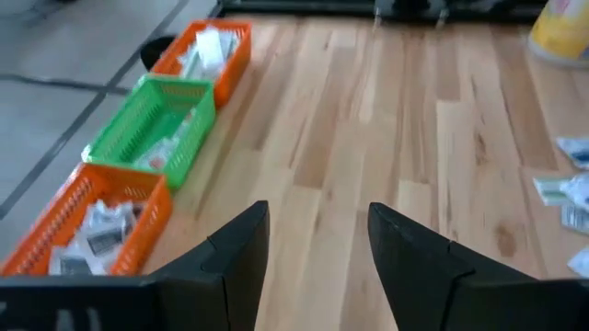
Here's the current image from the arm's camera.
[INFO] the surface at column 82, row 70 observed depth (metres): 2.0
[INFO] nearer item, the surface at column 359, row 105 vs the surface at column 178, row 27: surface at column 359, row 105
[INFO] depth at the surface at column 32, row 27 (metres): 2.5
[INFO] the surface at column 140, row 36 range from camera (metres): 2.2
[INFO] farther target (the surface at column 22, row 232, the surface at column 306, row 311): surface at column 22, row 232
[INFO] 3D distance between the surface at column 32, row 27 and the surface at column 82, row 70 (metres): 1.0
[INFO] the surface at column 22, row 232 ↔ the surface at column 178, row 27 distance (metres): 1.7
